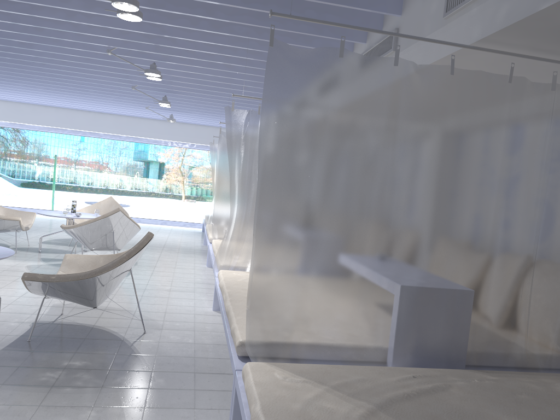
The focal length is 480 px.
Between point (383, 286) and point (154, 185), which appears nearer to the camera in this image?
point (383, 286)

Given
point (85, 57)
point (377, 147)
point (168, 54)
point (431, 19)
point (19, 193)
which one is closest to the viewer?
point (377, 147)

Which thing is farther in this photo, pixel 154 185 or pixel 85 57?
pixel 154 185

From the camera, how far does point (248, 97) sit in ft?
14.5

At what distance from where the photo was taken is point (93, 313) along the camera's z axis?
3976 millimetres

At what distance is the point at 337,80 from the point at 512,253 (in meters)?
1.26

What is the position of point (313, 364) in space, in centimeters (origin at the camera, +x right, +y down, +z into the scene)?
(15, 70, 220)

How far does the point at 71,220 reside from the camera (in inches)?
255

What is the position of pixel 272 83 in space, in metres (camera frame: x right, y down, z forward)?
(-0.03, -0.58, 2.23)

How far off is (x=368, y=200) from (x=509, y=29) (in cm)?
100

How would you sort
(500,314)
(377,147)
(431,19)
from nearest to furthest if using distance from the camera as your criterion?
(377,147) → (500,314) → (431,19)

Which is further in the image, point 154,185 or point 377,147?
point 154,185

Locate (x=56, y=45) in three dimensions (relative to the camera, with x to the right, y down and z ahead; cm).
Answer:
(-243, -178, 525)

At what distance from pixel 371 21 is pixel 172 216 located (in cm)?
1029

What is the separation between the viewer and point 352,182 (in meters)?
2.35

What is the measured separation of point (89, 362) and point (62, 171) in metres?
10.8

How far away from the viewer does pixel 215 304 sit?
14.5ft

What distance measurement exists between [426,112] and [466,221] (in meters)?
0.59

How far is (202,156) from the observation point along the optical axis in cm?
1322

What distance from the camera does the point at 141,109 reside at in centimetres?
980

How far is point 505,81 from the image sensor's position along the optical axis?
2.43 m

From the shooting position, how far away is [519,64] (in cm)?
271

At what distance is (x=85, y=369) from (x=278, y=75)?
6.65 feet
